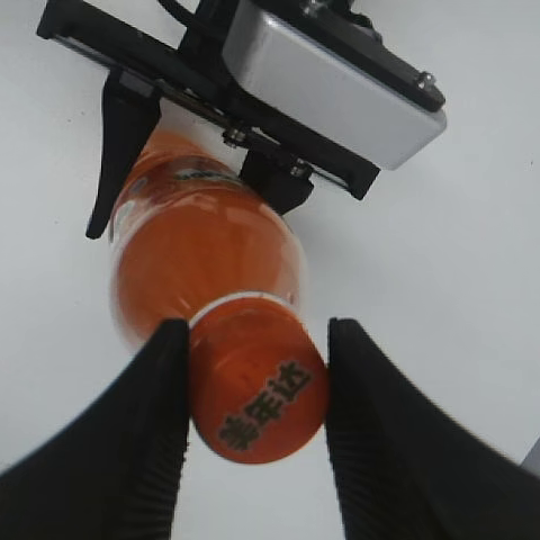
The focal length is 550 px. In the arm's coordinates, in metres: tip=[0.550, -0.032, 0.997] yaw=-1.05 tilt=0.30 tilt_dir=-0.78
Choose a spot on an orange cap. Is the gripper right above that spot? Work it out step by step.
Orange cap: at (258, 394)
Spot straight below the gripper: (260, 365)
Gap right in the image ≈ -0.004 m
Gap up in the image ≈ 0.001 m
Image right, in the arm's axes = (cos(yaw), sin(yaw)) = (cos(-1.05), sin(-1.05)) = (0.498, -0.867)
Image up, in the arm's axes = (-sin(yaw), cos(yaw)) = (0.867, 0.498)
Move = gap right * image right + gap up * image up = -0.004 * (0.498, -0.867) + 0.001 * (0.867, 0.498) = (-0.001, 0.004) m
Goal = tip + move = (0.550, -0.032) + (-0.001, 0.004) = (0.549, -0.028) m
Distance to move = sqrt((-0.001)^2 + 0.004^2) = 0.004 m
Lined up (within 0.02 m)? 0.004 < 0.02, so yes
